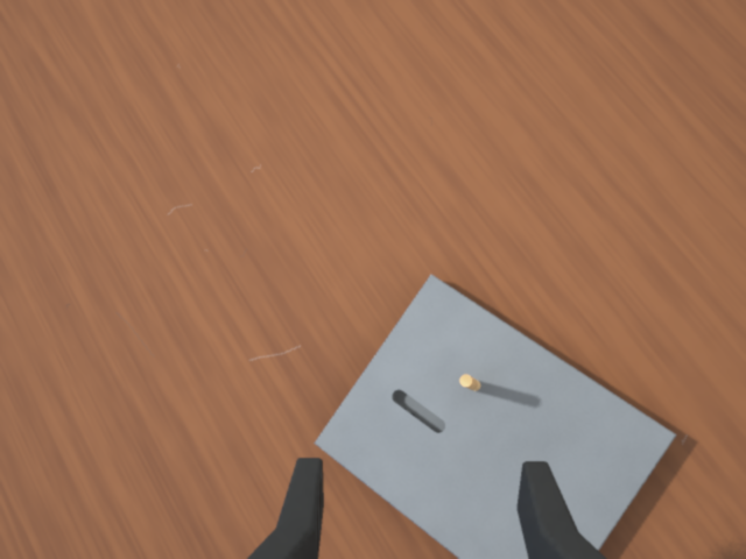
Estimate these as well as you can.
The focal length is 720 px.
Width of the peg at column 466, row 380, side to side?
0.004 meters
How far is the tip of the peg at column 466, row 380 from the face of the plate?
0.030 meters
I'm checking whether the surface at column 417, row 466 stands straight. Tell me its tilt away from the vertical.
90 deg
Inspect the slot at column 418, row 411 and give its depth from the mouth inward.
0.006 meters
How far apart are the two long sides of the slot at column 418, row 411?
0.006 meters
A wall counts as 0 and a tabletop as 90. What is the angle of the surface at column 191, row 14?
90 deg
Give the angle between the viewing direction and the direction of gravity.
18 deg
